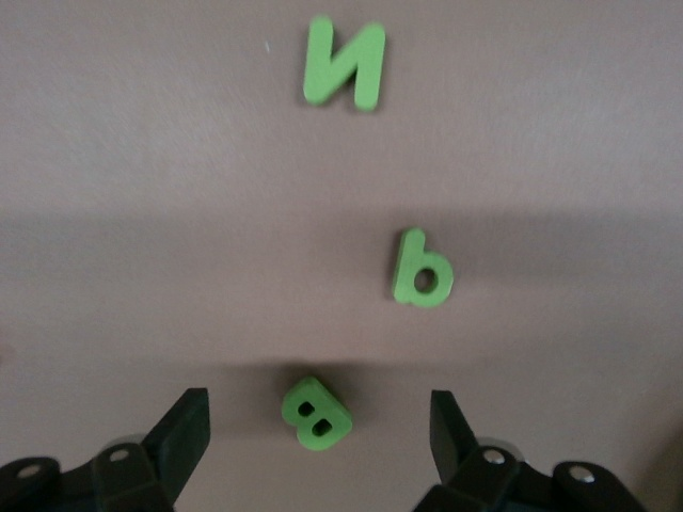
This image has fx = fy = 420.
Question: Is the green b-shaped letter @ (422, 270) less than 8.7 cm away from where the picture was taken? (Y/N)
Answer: N.

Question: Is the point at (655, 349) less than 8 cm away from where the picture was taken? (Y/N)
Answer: N.

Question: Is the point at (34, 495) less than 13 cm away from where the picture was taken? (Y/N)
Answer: Y.

